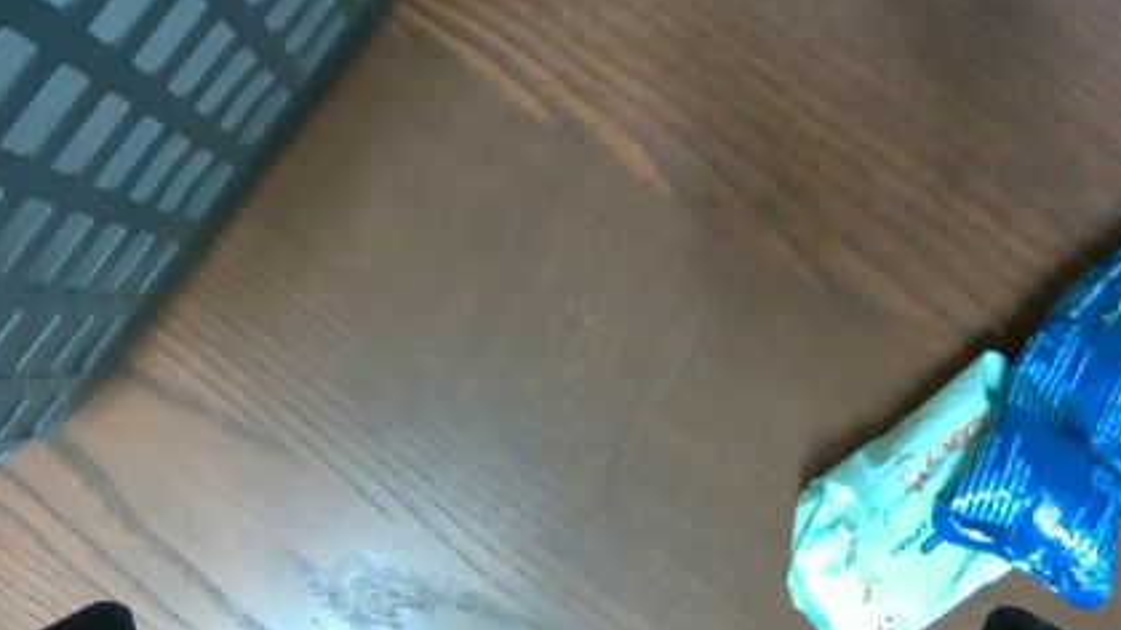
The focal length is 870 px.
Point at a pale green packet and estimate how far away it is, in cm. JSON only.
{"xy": [876, 577], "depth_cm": 32.5}
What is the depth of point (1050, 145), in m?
0.365
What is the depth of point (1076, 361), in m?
0.318
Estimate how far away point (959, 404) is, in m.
0.335
